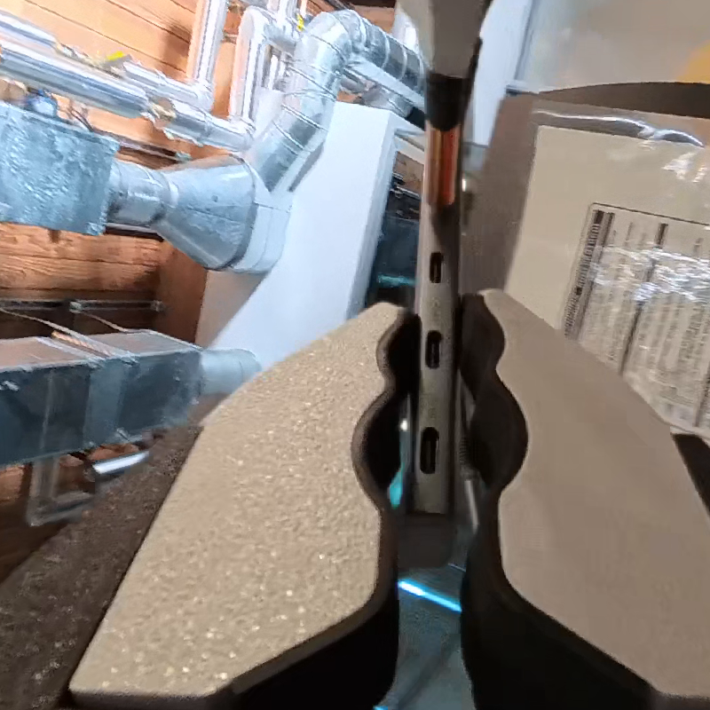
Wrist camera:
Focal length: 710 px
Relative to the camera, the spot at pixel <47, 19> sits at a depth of 2.74m.
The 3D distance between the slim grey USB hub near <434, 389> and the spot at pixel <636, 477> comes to 0.05m.
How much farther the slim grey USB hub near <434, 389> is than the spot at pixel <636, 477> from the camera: 0.04m.
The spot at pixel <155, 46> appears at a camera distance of 3.20m.
